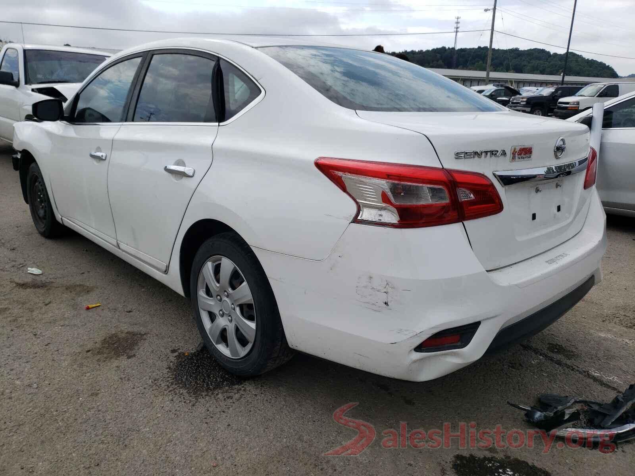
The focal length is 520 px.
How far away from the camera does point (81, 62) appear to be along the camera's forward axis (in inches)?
328

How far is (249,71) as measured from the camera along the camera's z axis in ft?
8.25

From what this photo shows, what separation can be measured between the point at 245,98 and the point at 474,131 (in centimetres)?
111

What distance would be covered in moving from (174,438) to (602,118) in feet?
17.4

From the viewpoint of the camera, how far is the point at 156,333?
126 inches

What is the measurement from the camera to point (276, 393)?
8.48 ft

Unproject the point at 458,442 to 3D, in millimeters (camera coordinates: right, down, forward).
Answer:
(612, 889, 2258)

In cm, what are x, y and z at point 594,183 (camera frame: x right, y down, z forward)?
(150, -30, 280)

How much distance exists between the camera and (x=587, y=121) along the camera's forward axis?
5.74m

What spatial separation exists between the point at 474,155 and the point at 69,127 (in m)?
3.22

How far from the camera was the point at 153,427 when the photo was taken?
90.8 inches

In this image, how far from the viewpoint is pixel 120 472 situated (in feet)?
6.71

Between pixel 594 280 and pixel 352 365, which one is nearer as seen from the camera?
pixel 352 365

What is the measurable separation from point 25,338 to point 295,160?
2108 millimetres

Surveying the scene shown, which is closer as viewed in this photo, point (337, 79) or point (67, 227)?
point (337, 79)

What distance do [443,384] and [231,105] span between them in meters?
1.79

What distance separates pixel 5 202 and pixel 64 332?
418 centimetres

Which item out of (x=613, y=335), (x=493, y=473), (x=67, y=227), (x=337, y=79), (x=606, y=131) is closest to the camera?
(x=493, y=473)

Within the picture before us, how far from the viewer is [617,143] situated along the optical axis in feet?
17.9

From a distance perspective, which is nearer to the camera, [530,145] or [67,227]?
[530,145]

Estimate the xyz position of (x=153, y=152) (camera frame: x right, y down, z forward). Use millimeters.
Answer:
(-920, -483, 2916)

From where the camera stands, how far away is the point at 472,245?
194 centimetres

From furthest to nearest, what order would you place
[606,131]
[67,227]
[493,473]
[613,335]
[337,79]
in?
[606,131] > [67,227] > [613,335] > [337,79] > [493,473]
